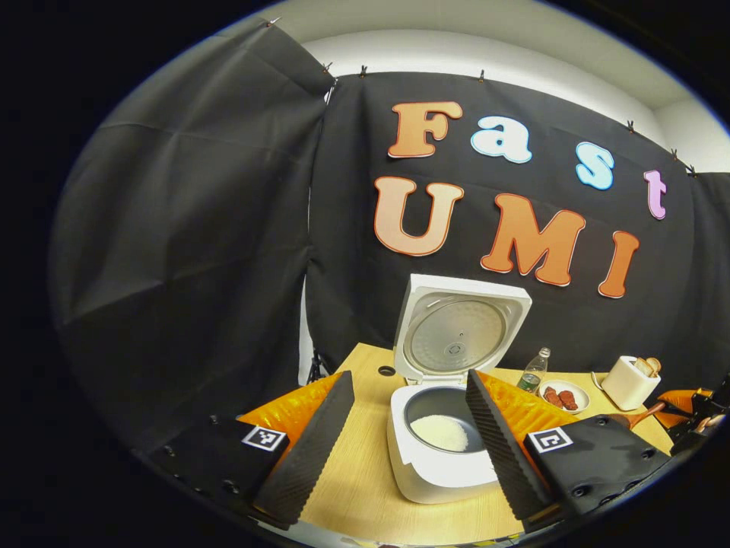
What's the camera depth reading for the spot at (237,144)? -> 54.3cm
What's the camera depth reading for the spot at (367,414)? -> 50.4cm
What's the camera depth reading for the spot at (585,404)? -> 40.6cm
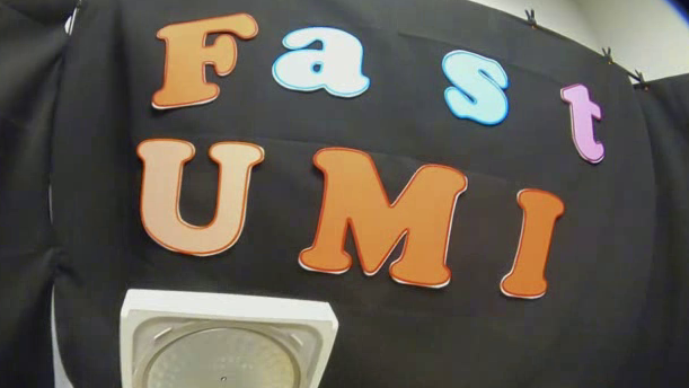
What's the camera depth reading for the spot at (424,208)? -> 81.5cm
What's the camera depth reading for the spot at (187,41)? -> 82.6cm
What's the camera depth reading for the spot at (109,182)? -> 79.8cm
